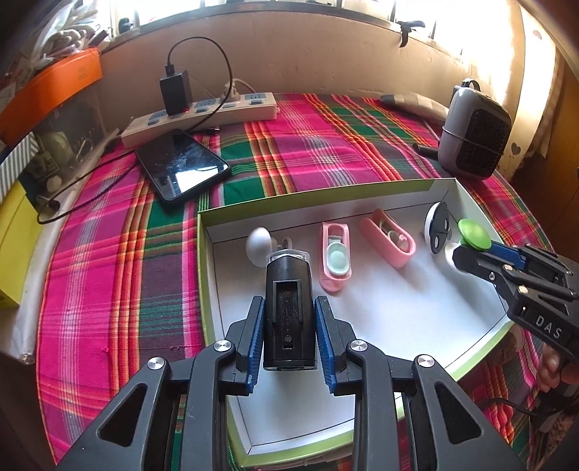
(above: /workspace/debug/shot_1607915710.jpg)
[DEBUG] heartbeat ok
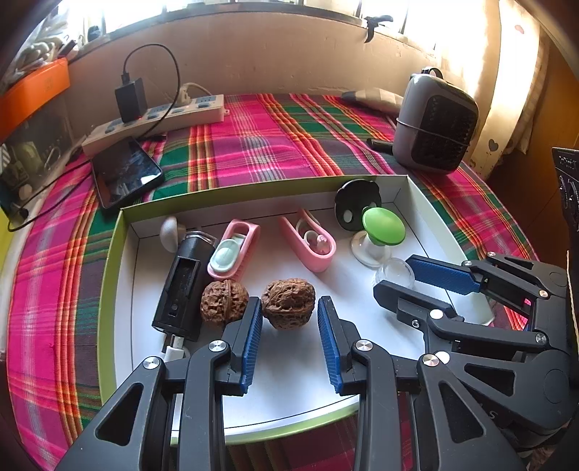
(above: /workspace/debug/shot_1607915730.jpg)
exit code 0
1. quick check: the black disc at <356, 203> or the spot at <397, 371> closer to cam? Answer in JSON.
{"result": "spot at <397, 371>"}
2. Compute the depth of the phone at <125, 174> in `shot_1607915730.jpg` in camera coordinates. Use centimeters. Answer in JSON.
{"result_cm": 18.9}
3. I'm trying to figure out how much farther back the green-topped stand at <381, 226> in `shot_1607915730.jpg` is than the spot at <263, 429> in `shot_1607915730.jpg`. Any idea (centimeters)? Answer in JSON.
{"result_cm": 5.0}
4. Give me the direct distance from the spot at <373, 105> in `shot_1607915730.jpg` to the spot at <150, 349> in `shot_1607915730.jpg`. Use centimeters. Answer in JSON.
{"result_cm": 50.7}
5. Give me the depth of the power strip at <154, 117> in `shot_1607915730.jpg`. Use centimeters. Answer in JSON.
{"result_cm": 24.7}
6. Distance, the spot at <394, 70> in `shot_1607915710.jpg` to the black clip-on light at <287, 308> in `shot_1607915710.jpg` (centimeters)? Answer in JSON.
{"result_cm": 59.6}
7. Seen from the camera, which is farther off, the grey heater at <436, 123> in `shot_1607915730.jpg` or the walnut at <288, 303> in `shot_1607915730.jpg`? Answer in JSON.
{"result": "grey heater"}
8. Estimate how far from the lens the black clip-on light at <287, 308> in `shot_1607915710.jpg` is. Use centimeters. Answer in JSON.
{"result_cm": 10.9}
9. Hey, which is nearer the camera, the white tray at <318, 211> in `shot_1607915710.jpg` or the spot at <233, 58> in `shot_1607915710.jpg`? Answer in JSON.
{"result": "white tray at <318, 211> in `shot_1607915710.jpg`"}
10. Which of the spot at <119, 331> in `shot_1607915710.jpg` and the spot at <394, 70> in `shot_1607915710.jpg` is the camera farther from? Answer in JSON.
{"result": "spot at <394, 70> in `shot_1607915710.jpg`"}
